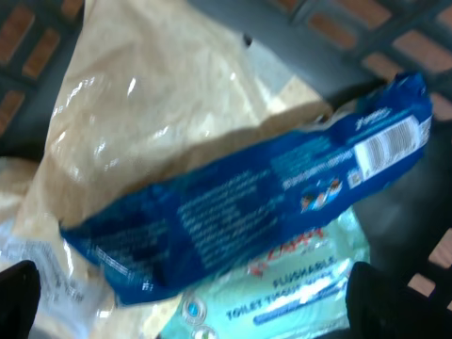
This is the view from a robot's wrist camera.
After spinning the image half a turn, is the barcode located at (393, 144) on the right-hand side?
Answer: no
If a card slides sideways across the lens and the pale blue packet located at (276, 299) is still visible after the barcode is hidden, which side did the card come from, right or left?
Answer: right
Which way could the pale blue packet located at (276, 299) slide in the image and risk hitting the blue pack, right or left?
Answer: left
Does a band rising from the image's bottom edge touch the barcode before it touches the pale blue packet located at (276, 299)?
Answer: no
